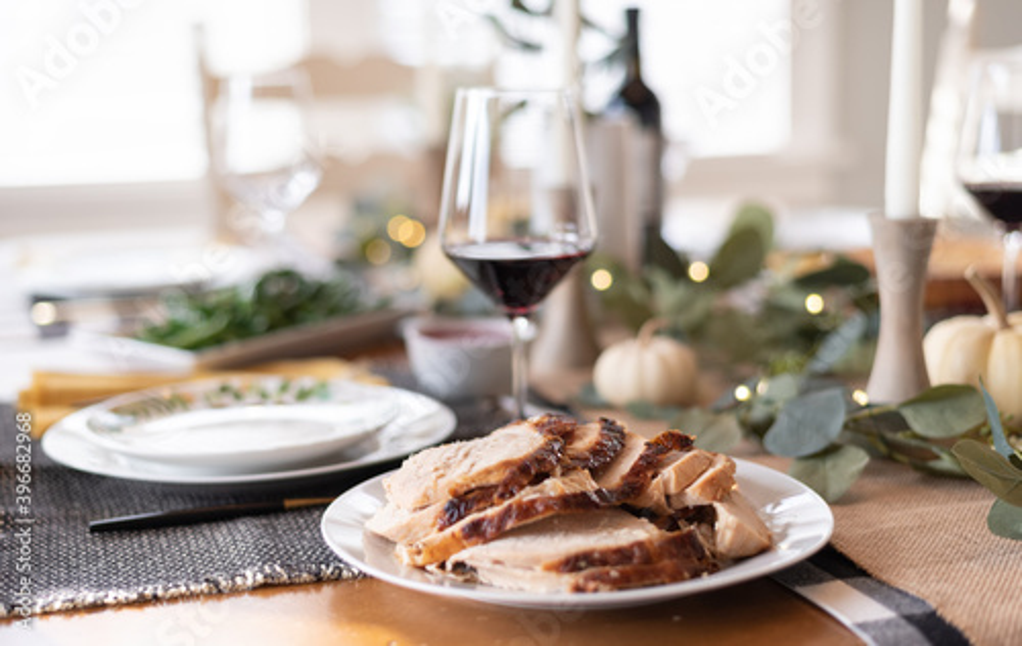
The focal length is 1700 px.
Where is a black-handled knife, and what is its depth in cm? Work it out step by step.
Pixel: (199, 514)
Endpoints: (88, 526), (332, 499)
Apparent size = √((332 - 88)² + (526 - 499)²) = 245 px
Physical size ≈ 15.3 cm
Depth = focal length × physical size / apparent size = 1700 × 15.3 / 245 = 106.2 cm
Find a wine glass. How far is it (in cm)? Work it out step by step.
Pixel: (518, 203)
Endpoints: (514, 93), (522, 416)
Apparent size = √((522 - 514)² + (416 - 93)²) = 323 px
Physical size ≈ 22.4 cm
Depth = focal length × physical size / apparent size = 1700 × 22.4 / 323 = 117.9 cm
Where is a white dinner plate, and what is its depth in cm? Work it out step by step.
Pixel: (755, 481)
Endpoints: (338, 555), (832, 530)
Apparent size = √((832 - 338)² + (555 - 530)²) = 495 px
Physical size ≈ 28.0 cm
Depth = focal length × physical size / apparent size = 1700 × 28.0 / 495 = 96.2 cm
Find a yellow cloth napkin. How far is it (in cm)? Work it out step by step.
Pixel: (101, 387)
Endpoints: (19, 399), (383, 379)
Apparent size = √((383 - 19)² + (399 - 379)²) = 365 px
Physical size ≈ 28.2 cm
Depth = focal length × physical size / apparent size = 1700 × 28.2 / 365 = 131.3 cm
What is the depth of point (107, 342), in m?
1.498
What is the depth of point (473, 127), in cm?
114.7
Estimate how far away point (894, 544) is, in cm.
99.0
